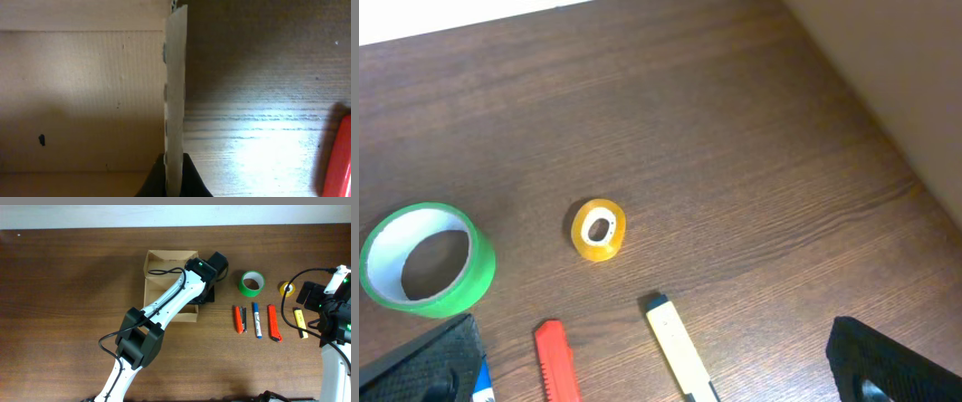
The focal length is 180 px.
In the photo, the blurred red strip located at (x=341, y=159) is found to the right of the gripper.
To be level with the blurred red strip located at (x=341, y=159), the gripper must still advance 5.1 centimeters.
